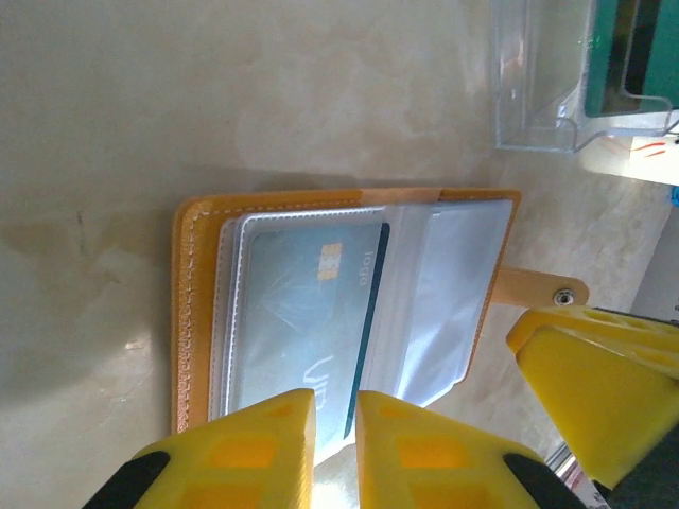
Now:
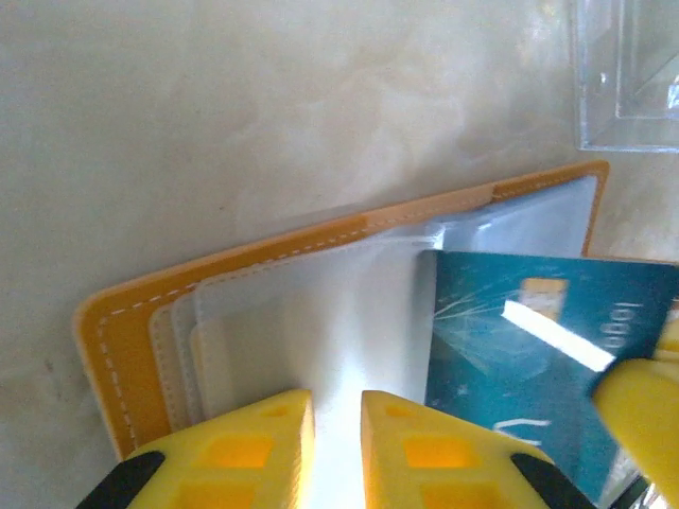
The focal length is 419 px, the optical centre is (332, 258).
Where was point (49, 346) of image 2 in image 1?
[81, 203]
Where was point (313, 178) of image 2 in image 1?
[297, 116]
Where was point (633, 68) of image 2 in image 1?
[534, 89]
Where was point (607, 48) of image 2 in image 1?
[516, 69]
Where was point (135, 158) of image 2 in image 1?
[171, 63]
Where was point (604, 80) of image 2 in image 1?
[514, 96]
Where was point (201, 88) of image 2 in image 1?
[225, 22]
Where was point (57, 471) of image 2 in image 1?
[66, 323]
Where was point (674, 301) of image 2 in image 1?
moved
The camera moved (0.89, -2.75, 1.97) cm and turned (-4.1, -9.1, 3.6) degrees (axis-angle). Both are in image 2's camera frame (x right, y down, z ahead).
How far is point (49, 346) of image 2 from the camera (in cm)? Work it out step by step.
Same point in image 1: (81, 203)
Lens distortion: small
Corrected for the turn = (81, 203) rotated by (4.1, 9.1, -3.6) degrees = (159, 190)
Parallax in y = 190 - 346 = -156 px
Pixels from centre = 190 - 258 = -68 px
Depth = (focal length * move down - pixels from centre * move ahead) / parallax = (419 * (-2.75) - (-68) * 1.97) / (-156) = (-1152.25 - (-133.96)) / (-156) = -1018.29 / (-156) = 6.5 cm
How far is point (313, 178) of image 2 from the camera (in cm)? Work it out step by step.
Same point in image 1: (297, 116)
Lens distortion: small
Corrected for the turn = (297, 116) rotated by (4.1, 9.1, -3.6) degrees = (354, 82)
Parallax in y = 82 - 178 = -96 px
Pixels from centre = 82 - 258 = -176 px
Depth = (focal length * move down - pixels from centre * move ahead) / parallax = (419 * (-2.75) - (-176) * 1.97) / (-96) = (-1152.25 - (-346.72)) / (-96) = -805.53 / (-96) = 8.4 cm
